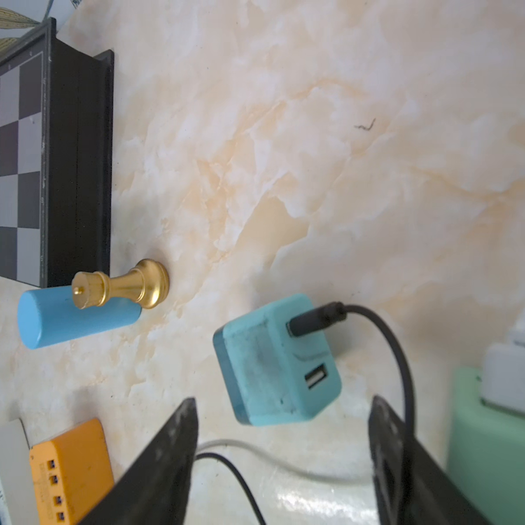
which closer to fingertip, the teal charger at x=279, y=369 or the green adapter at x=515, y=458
The teal charger.

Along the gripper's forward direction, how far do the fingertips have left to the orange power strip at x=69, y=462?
6 centimetres.

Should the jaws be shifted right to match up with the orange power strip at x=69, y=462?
No.

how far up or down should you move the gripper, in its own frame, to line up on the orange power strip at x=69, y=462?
Down by 12 centimetres.

